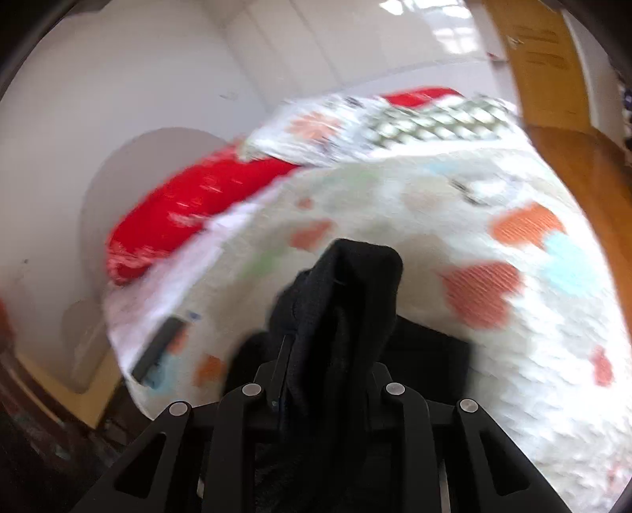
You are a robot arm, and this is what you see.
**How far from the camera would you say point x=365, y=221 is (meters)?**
0.397 meters from the camera.

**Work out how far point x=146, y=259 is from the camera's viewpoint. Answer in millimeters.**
I'd say 806 millimeters.

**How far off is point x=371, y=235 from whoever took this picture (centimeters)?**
The depth is 35.7 centimeters.

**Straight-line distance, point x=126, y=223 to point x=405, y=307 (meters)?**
About 1.003 meters.

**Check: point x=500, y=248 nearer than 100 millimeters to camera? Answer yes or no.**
No

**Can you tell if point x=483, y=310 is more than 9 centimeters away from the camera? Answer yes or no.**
Yes

